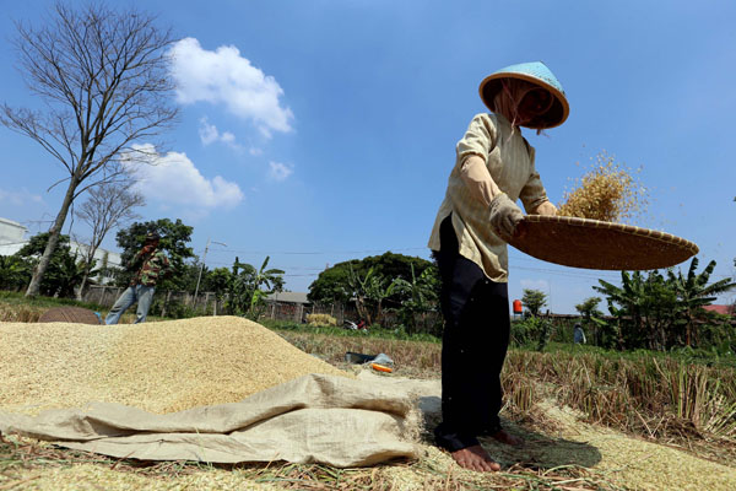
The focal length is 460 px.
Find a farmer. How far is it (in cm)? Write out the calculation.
Location: (485, 251)
Opposite edges: (455, 460), (514, 66)
Span in pixels = sqrt((514 - 455)^2 + (460 - 66)^2) = 398 px
Real span: about 164.8 cm
Depth = focal length * real span / span in pixels = 460 * 164.8 / 398 = 190.5 cm
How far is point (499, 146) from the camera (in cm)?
198.9
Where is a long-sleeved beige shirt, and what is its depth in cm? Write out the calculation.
Location: (471, 203)
Opposite edges: (474, 262), (503, 117)
Span in pixels = sqrt((503 - 474)^2 + (262 - 117)^2) = 148 px
Real span: about 63.2 cm
Depth = focal length * real span / span in pixels = 460 * 63.2 / 148 = 196.4 cm
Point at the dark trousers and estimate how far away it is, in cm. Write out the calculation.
Location: (469, 345)
Opposite edges: (449, 217), (471, 443)
Span in pixels = sqrt((471 - 449)^2 + (443 - 217)^2) = 227 px
Real span: about 90.8 cm
Depth = focal length * real span / span in pixels = 460 * 90.8 / 227 = 184.0 cm
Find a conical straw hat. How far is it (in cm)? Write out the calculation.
Location: (532, 77)
Opposite edges: (488, 75), (569, 108)
Span in pixels = sqrt((569 - 488)^2 + (108 - 75)^2) = 87 px
Real span: about 38.3 cm
Depth = focal length * real span / span in pixels = 460 * 38.3 / 87 = 202.5 cm
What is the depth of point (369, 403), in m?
1.52
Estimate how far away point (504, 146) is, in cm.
200.7
